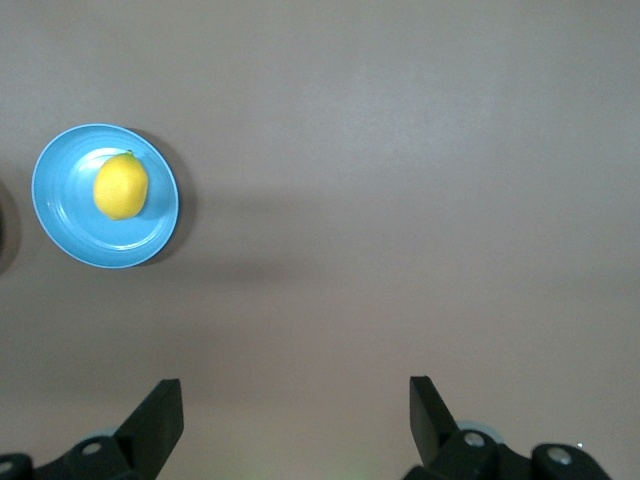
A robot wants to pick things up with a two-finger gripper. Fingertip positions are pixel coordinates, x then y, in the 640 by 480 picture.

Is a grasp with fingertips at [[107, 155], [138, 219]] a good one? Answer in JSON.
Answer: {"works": true}

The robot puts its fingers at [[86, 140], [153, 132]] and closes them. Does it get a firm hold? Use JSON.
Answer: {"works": false, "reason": "misses"}

